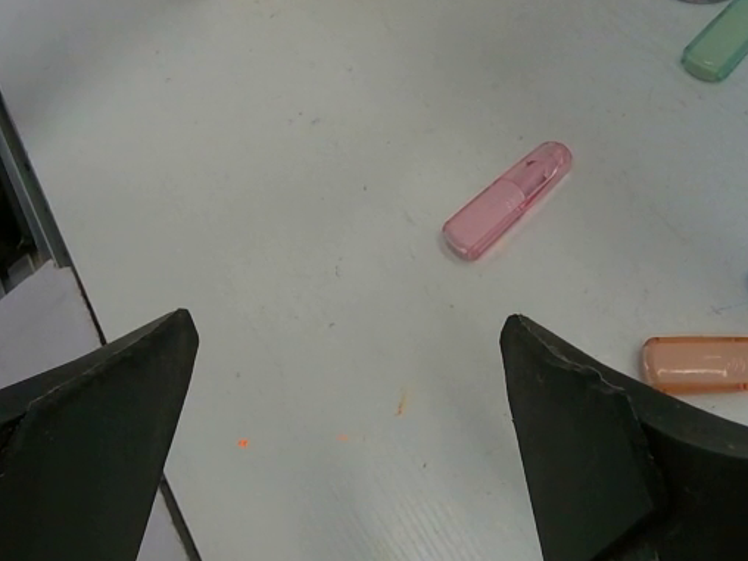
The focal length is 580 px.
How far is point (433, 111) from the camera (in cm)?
37.0
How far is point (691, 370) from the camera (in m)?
0.266
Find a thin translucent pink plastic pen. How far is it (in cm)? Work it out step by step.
Position in the image: (494, 211)
Edge pixels: (452, 249), (562, 145)
Apparent size = √((562 − 452)² + (249 − 145)²) = 151 px
Actual size ≈ 8.7 cm
Depth = focal length × actual size ÷ apparent size = 580 × 8.7 ÷ 151 = 33.4 cm
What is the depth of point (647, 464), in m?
0.074
